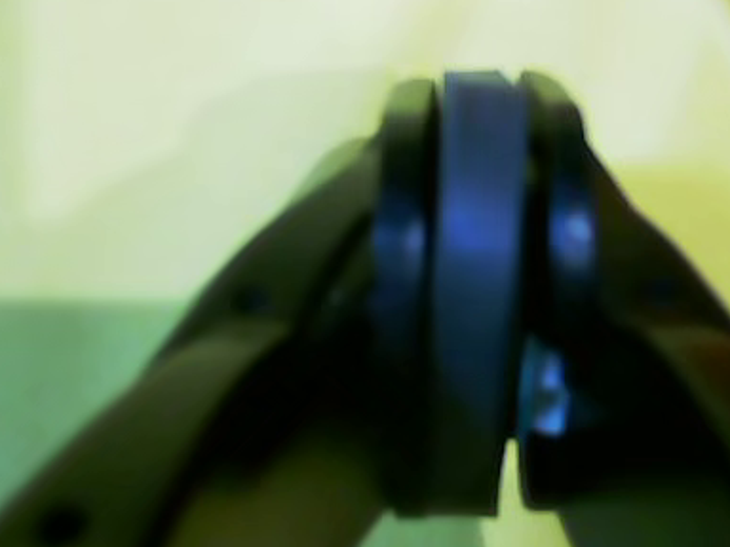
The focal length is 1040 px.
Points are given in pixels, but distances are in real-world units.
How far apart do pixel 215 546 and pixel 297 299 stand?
0.077 feet

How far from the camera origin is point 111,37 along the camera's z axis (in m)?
0.140

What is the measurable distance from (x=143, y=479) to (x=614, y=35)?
4.31 inches

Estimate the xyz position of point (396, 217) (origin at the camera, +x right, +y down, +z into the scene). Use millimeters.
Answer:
(3, -5, 98)

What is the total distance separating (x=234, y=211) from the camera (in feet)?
0.472

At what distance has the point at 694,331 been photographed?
0.084 m

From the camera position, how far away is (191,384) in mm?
81

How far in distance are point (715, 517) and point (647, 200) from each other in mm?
90

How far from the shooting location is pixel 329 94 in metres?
0.145

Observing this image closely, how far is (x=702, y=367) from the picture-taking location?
0.257ft

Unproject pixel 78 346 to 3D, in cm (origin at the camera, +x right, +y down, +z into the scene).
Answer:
(-3.7, 0.9, 14.0)

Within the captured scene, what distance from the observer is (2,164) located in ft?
0.453

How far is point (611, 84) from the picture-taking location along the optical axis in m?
0.153

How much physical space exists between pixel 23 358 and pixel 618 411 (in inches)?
3.25

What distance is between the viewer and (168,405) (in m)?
0.079

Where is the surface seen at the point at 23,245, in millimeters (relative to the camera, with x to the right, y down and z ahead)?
(-44, -4, 139)

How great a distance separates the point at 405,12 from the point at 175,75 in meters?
0.033
